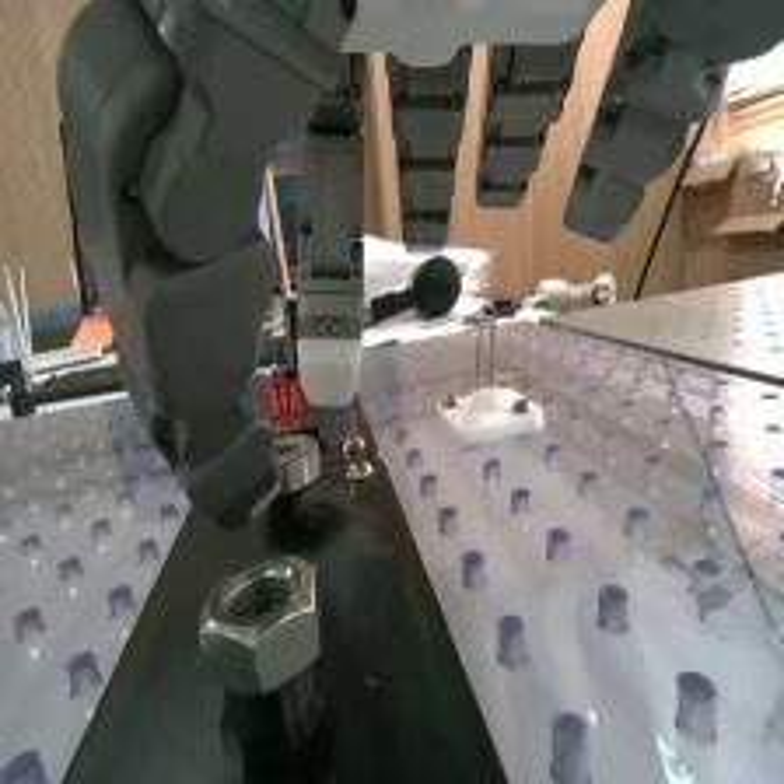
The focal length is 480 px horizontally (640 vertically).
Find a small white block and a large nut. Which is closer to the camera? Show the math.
Small white block: at (491, 414), depth ~ 20.6 cm
Large nut: at (264, 624), depth ~ 7.3 cm
Comparison: 7.3 < 20.6
Closer to the camera: large nut
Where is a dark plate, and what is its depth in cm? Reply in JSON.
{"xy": [376, 656], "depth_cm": 9.1}
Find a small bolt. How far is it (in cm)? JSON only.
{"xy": [358, 460], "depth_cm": 17.7}
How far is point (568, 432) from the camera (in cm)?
19.5
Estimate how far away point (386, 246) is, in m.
1.093
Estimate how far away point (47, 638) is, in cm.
12.5
